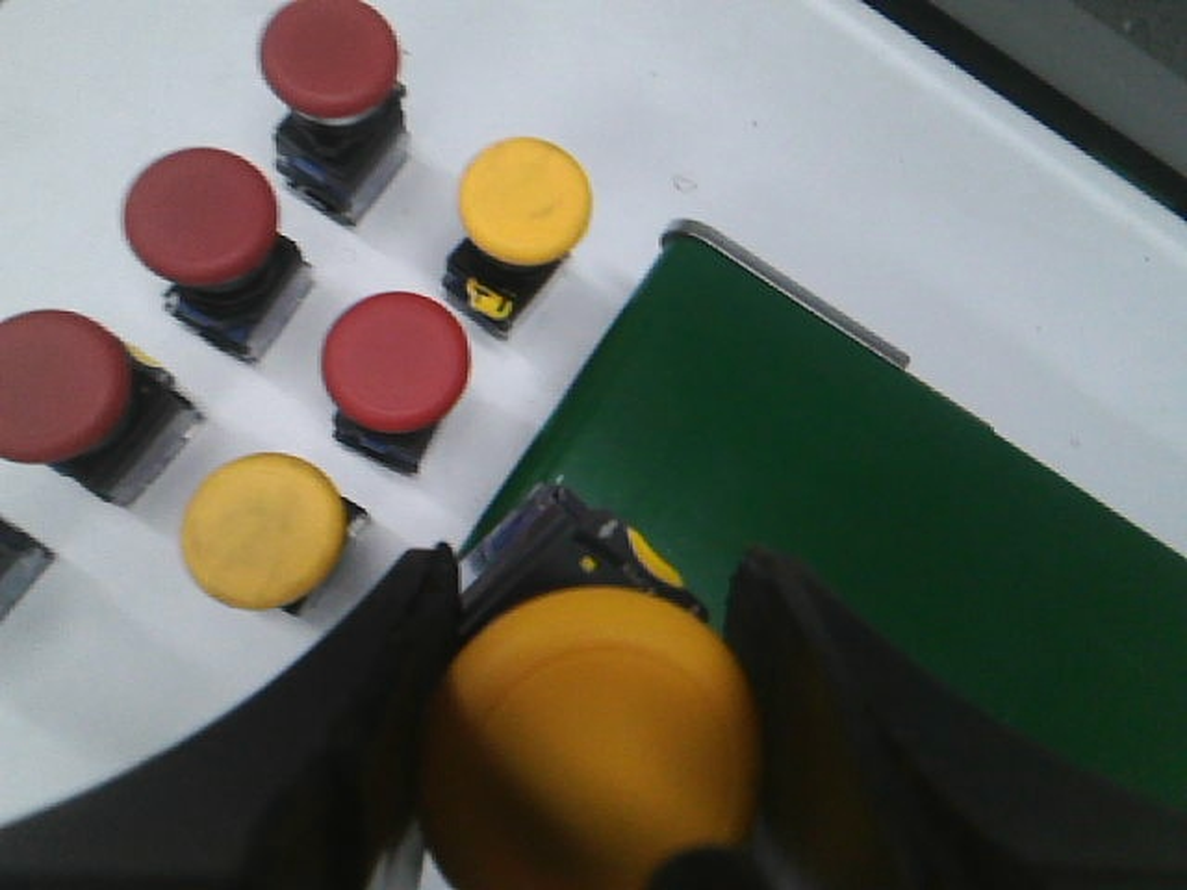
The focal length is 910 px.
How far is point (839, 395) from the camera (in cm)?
26.3
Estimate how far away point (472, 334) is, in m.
0.319
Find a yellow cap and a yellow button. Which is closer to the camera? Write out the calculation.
Yellow cap: at (590, 733), depth ≈ 9.5 cm
Yellow button: at (266, 518), depth ≈ 22.2 cm
Depths: 9.5 < 22.2
Answer: yellow cap
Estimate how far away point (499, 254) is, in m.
0.252
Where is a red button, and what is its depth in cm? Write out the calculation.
Pixel: (397, 347)
Edges: (323, 361), (468, 361)
Apparent size = 468 - 323 = 145 px
Real size ≈ 3.7 cm
Distance from the camera = focal length * real size / apparent size = 910 * 3.7 / 145 = 23.2 cm
